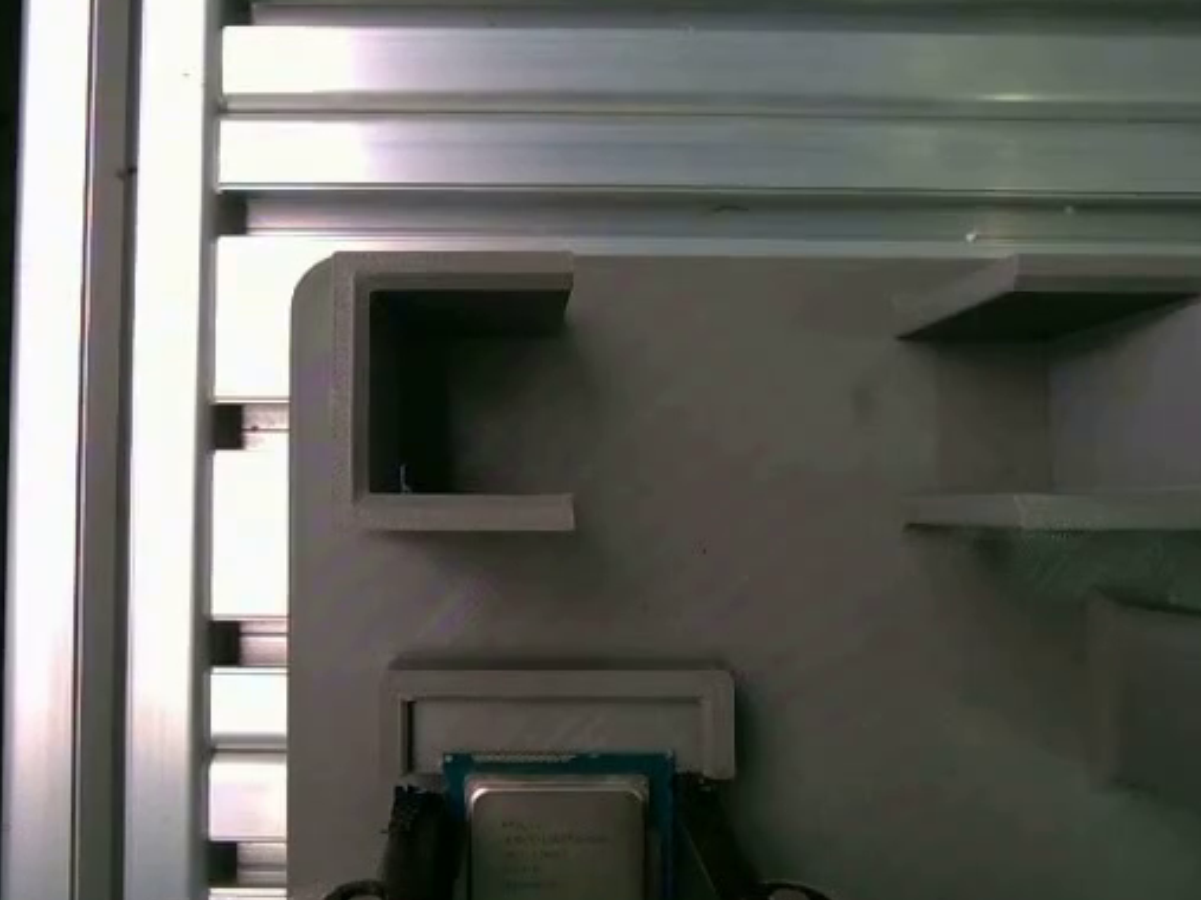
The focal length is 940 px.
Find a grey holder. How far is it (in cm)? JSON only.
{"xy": [1095, 373], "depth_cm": 15.2}
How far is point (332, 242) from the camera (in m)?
0.175
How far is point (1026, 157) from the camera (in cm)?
17.5
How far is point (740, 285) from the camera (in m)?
0.167
